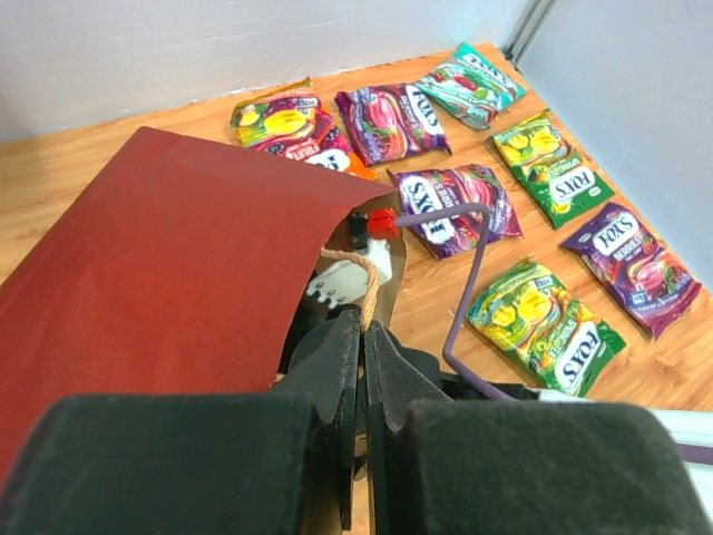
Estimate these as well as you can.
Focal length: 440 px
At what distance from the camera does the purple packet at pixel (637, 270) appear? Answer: 57.8 cm
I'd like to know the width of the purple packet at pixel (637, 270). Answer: 16.7 cm
